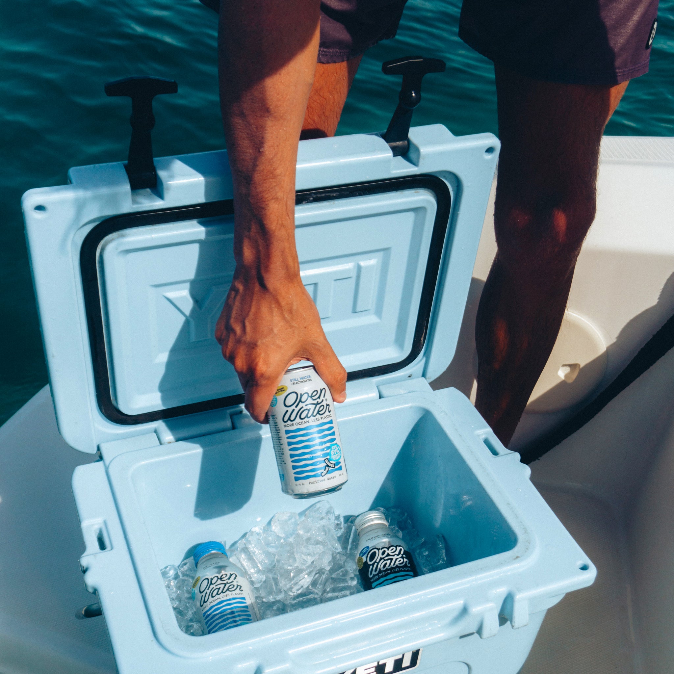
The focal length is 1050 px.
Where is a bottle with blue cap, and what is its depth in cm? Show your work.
Location: (221, 590)
Edges: (205, 542), (234, 627)
Size in pixels = √((234 - 205)² + (627 - 542)²) = 90 px
Actual size ≈ 9.6 cm
Distance from the camera = focal length · actual size / size in pixels = 1050 · 9.6 / 90 = 112.0 cm
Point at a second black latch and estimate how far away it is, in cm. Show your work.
Location: (142, 124)
Edges: (140, 189), (142, 77)
Size in pixels = √((142 - 140)² + (189 - 77)²) = 112 px
Actual size ≈ 10.8 cm
Distance from the camera = focal length · actual size / size in pixels = 1050 · 10.8 / 112 = 101.2 cm
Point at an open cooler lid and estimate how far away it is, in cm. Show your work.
Location: (185, 270)
Edges: (43, 324), (481, 216)
Size in pixels = √((481 - 43)² + (324 - 216)²) = 451 px
Actual size ≈ 48.8 cm
Distance from the camera = focal length · actual size / size in pixels = 1050 · 48.8 / 451 = 113.6 cm
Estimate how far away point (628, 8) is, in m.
1.250
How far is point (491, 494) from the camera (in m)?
1.164
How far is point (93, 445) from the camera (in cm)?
118.7
